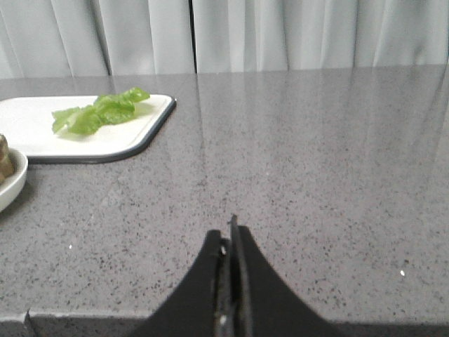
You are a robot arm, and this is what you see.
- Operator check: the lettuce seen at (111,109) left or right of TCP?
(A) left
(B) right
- A
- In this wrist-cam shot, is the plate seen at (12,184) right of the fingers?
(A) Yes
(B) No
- B
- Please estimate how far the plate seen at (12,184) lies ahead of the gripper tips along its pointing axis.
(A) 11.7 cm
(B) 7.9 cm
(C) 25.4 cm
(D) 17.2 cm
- D
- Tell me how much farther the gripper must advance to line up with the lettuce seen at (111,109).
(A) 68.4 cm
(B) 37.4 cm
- B
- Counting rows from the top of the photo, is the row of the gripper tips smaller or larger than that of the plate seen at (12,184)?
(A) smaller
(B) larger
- B
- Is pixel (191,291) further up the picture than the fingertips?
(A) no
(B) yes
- A
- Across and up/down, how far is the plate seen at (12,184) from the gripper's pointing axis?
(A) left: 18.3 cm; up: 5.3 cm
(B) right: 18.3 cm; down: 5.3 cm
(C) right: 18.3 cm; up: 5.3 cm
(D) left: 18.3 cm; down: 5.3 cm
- D
